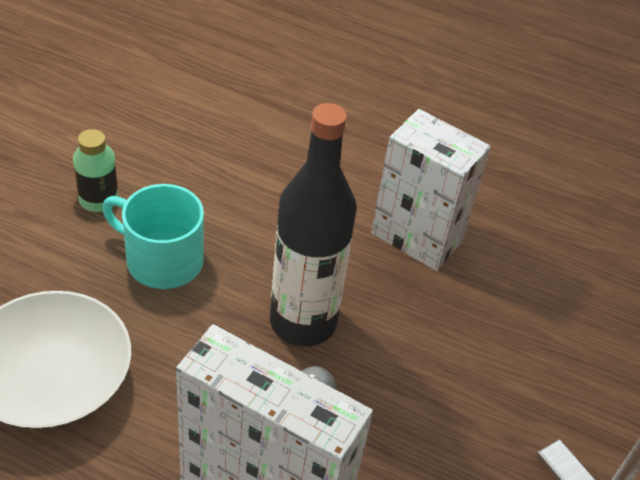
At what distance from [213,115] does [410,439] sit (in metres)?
0.534

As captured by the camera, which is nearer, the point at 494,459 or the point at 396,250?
the point at 494,459

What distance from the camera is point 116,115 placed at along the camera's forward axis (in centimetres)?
126.7

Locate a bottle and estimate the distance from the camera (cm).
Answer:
(94, 170), 110.0 cm

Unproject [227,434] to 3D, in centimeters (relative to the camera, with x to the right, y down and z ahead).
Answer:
(-7.8, 16.4, 80.5)

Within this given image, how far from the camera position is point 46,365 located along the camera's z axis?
99.6cm

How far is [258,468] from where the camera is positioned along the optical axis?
0.816 m

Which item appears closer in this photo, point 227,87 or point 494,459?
point 494,459

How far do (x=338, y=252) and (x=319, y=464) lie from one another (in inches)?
9.78

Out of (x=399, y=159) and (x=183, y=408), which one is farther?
(x=399, y=159)

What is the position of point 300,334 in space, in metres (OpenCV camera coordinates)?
(-0.021, 0.102, 1.030)

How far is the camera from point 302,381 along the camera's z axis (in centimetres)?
77.7

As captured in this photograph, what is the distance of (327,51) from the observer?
1.399 metres

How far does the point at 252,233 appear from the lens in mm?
1150

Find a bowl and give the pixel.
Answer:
(58, 358)

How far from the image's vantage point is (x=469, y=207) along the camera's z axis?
111.2 centimetres

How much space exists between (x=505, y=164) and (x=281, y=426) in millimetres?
640

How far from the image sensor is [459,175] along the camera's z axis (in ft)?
3.347

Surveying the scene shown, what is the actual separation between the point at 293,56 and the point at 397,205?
379 mm
